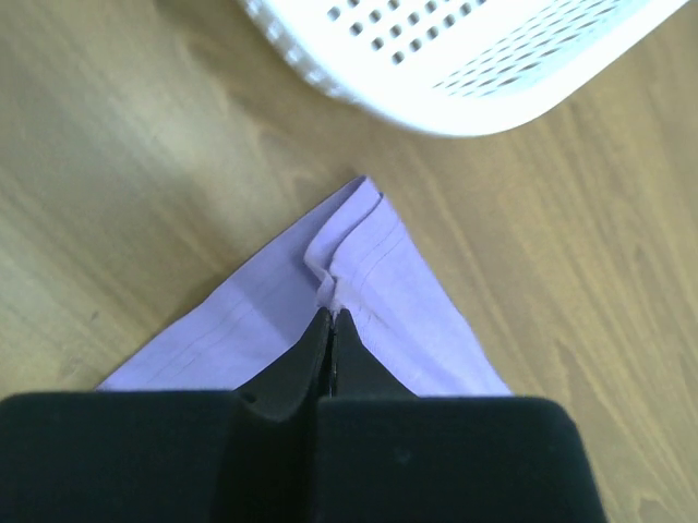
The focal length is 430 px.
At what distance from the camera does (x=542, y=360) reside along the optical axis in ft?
0.93

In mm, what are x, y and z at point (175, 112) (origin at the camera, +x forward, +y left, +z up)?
(180, 75, 65)

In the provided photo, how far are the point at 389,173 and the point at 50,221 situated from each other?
0.501 ft

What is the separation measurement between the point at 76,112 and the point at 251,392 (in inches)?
5.96

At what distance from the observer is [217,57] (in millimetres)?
183

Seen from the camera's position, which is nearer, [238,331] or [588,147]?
[238,331]

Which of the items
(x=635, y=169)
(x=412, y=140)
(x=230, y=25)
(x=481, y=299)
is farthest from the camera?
(x=635, y=169)

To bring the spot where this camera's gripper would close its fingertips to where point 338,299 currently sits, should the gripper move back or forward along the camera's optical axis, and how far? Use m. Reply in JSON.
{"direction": "forward", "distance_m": 0.061}

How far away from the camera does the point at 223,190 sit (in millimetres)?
192

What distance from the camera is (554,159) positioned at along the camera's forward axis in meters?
0.26

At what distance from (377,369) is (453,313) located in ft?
0.53

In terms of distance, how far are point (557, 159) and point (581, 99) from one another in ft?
0.13

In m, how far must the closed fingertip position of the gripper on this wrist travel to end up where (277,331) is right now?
0.07

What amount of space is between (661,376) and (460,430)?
395mm

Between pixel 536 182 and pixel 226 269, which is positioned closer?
pixel 226 269

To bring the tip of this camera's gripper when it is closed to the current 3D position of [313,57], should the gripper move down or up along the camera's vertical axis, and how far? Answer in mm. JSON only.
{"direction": "up", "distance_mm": 74}

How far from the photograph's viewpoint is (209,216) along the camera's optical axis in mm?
191

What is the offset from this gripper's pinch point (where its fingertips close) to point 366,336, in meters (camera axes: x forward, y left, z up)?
(0.075, -0.014, -0.018)

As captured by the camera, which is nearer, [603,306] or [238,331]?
[238,331]

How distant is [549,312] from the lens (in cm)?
28.0

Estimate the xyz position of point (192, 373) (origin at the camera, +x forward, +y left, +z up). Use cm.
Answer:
(19.8, 7.4, -5.0)

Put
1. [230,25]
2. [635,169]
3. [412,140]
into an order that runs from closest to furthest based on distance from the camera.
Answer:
[230,25]
[412,140]
[635,169]

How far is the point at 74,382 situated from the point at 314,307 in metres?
0.11

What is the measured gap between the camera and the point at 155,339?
190 millimetres

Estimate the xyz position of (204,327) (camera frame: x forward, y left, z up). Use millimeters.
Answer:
(197, 68, -28)

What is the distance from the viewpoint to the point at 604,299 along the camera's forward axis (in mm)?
298

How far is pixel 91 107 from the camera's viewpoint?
0.17m
